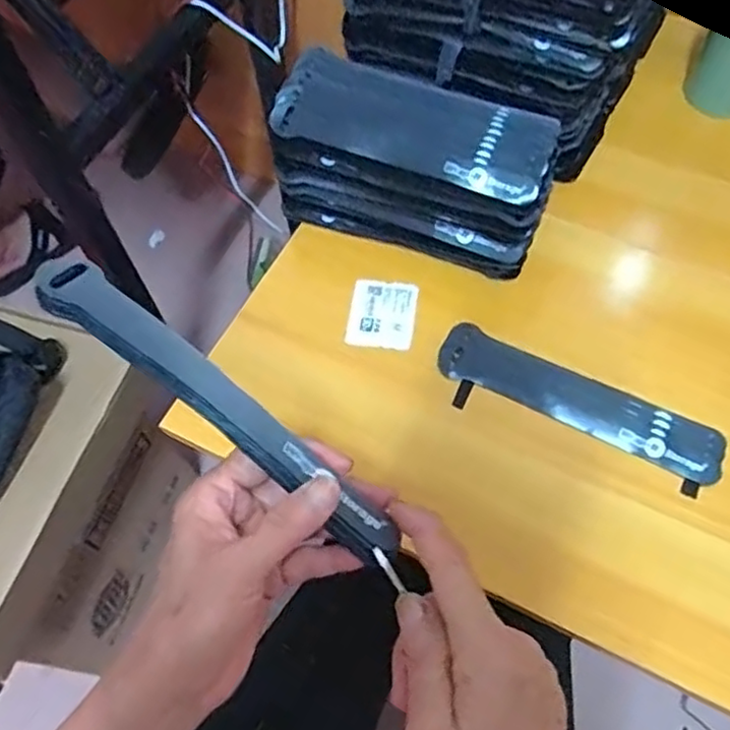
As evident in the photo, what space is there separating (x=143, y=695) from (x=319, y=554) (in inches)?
3.66

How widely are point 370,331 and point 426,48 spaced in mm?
225

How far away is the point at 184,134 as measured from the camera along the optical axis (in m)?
1.109

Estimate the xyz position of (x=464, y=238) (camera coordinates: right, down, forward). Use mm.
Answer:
(75, -96, 509)

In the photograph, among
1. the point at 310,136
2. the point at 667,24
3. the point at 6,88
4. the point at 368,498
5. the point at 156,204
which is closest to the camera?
the point at 368,498

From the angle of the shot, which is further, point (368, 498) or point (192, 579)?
point (368, 498)

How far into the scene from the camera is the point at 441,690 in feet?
0.835

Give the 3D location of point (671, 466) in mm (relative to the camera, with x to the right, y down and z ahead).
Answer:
(205, 68, 448)

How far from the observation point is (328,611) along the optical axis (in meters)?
0.524

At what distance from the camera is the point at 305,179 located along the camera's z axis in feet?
1.737

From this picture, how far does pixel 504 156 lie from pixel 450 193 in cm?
4.5

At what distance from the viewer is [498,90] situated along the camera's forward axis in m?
0.524

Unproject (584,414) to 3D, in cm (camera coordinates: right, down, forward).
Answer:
(15.4, 3.5, 47.1)

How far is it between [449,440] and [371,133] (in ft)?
0.752

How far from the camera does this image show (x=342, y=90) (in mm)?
511

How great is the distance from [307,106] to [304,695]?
0.443m

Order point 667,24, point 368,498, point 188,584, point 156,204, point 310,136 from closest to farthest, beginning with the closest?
point 188,584
point 368,498
point 310,136
point 667,24
point 156,204

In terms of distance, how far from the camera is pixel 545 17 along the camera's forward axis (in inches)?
18.39

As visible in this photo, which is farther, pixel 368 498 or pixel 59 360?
pixel 59 360

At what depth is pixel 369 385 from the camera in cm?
48.8

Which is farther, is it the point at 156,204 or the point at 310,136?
the point at 156,204

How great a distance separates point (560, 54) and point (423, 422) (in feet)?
0.926

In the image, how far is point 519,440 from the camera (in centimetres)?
46.6
